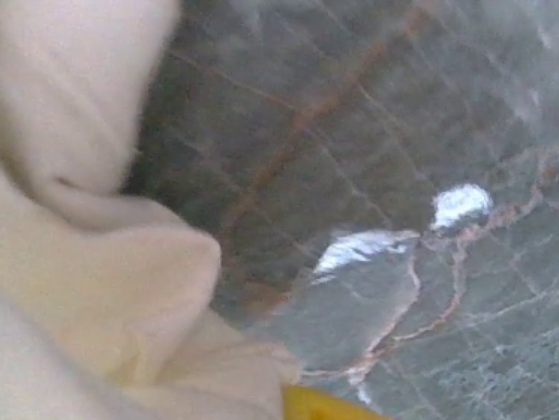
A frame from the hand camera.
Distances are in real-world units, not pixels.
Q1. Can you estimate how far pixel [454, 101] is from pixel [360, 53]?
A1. Approx. 1.8 centimetres

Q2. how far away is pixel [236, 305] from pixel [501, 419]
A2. Approx. 6.4 centimetres

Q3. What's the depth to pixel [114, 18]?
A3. Approx. 9.7 centimetres

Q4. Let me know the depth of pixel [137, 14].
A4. Approx. 9.8 centimetres

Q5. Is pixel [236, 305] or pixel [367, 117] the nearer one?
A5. Pixel [367, 117]

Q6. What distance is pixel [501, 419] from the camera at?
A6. Approx. 13.0 centimetres

